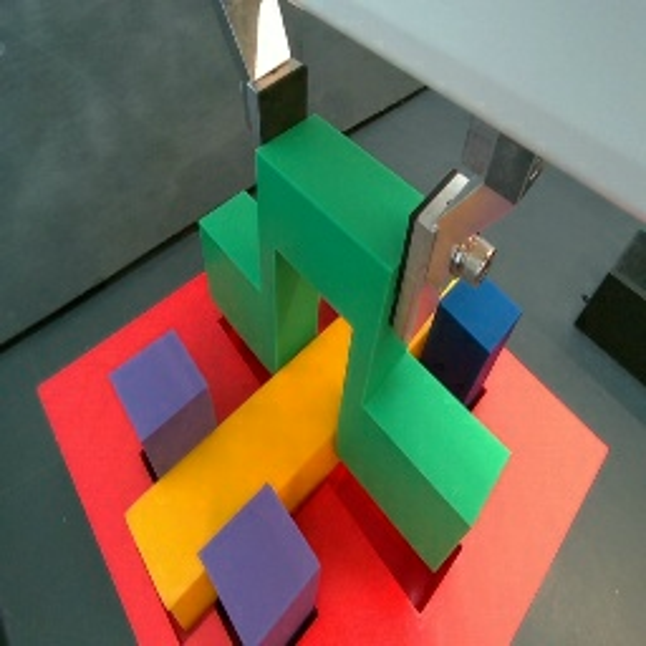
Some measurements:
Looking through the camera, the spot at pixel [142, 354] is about 16.6 cm away.
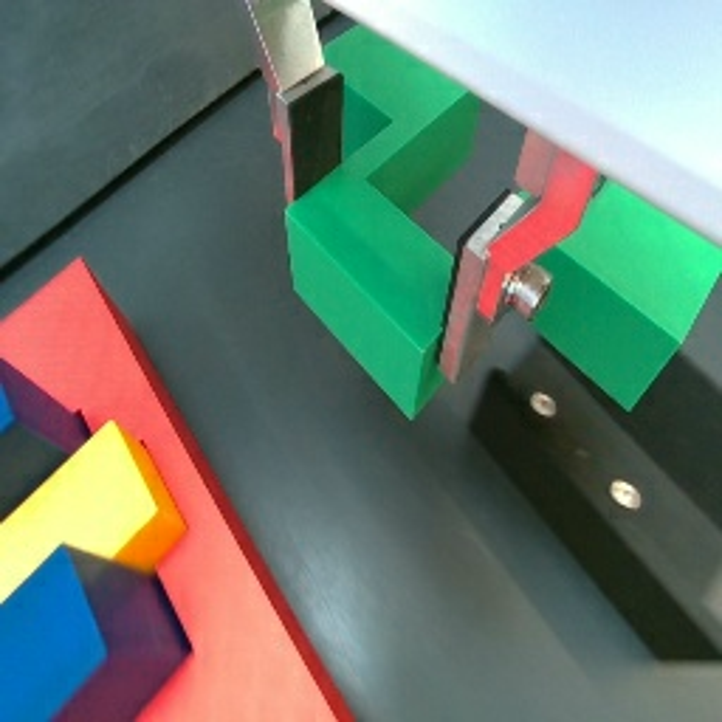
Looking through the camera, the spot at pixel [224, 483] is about 24.6 cm away.
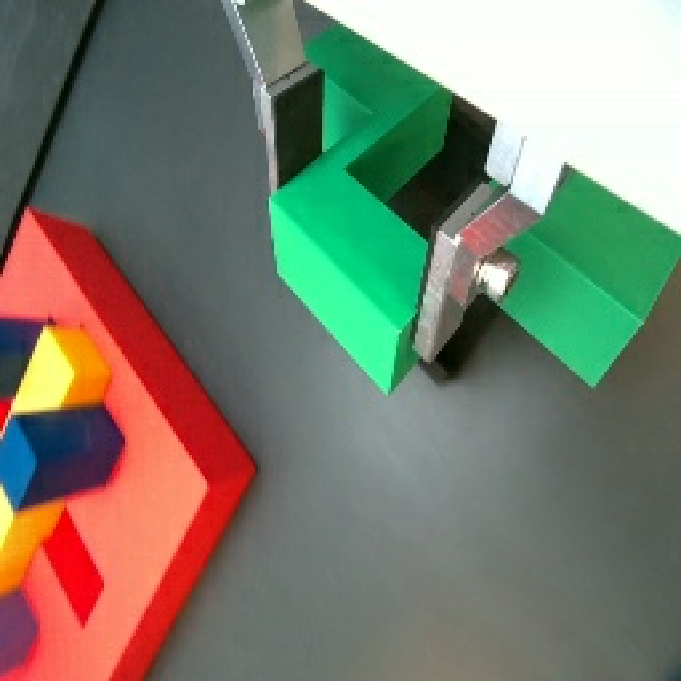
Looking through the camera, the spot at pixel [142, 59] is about 35.0 cm away.
